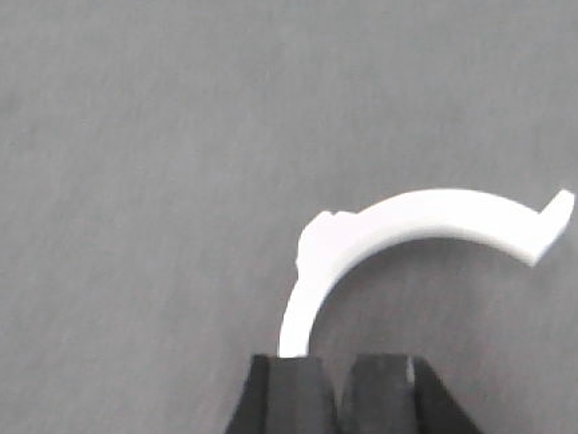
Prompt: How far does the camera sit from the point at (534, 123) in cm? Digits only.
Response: 29.3

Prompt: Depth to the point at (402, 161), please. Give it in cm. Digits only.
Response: 29.8

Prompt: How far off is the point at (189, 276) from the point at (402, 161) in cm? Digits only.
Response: 10.8

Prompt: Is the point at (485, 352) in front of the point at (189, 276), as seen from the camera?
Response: yep

